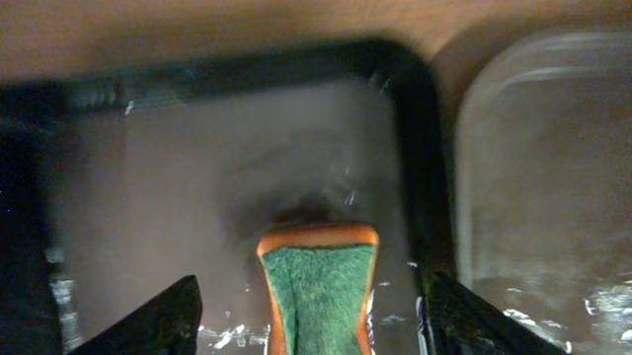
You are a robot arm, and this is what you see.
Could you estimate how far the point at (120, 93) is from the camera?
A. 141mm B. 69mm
A
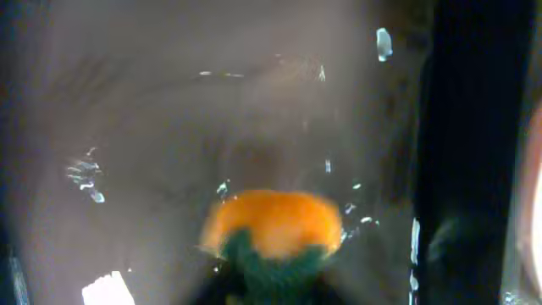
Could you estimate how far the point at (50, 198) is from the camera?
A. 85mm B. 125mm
B
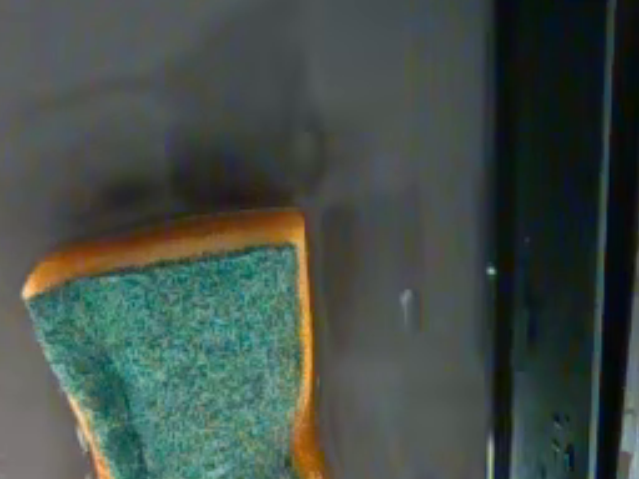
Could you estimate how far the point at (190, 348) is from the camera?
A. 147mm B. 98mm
A
